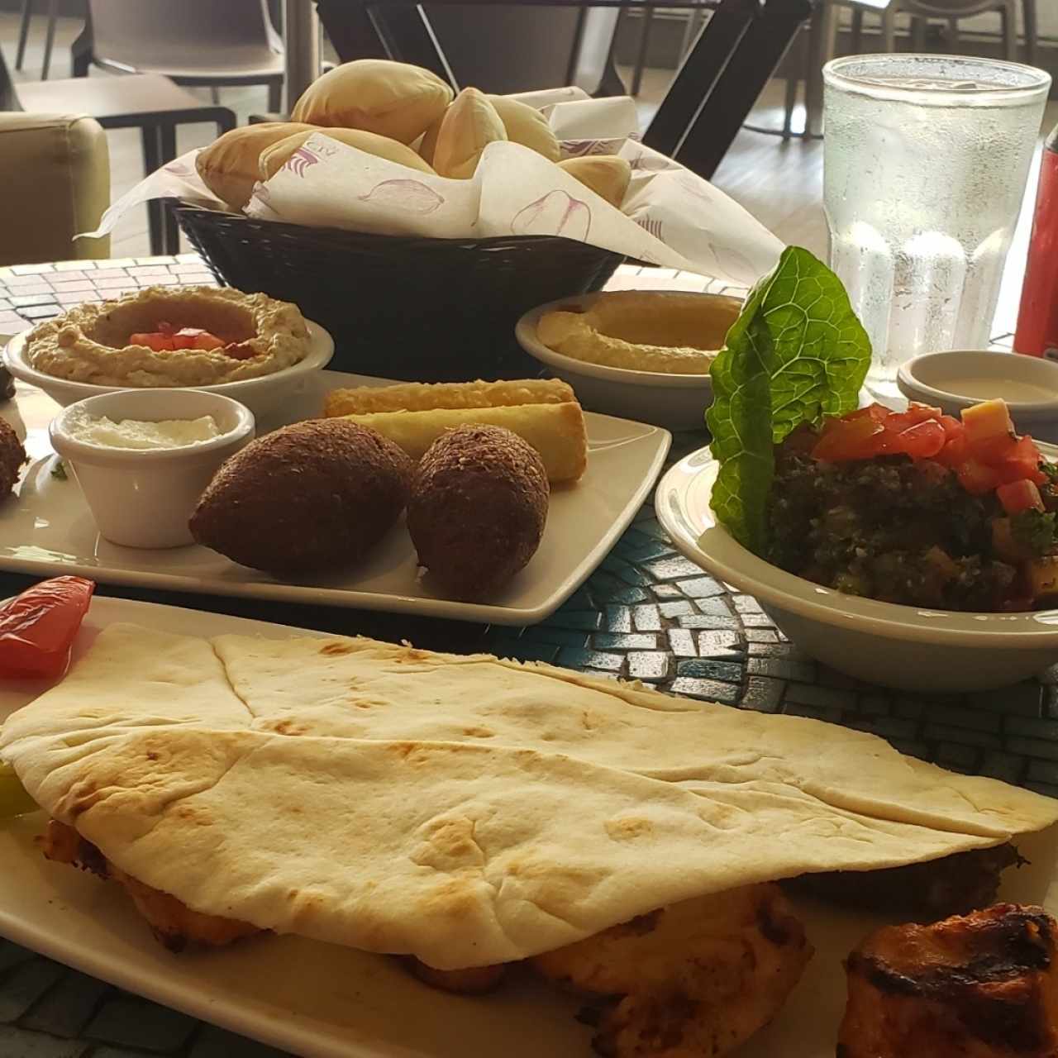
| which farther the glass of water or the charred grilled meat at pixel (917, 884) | glass of water |
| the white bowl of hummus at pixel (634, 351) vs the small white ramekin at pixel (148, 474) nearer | small white ramekin |
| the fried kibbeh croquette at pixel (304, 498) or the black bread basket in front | fried kibbeh croquette |
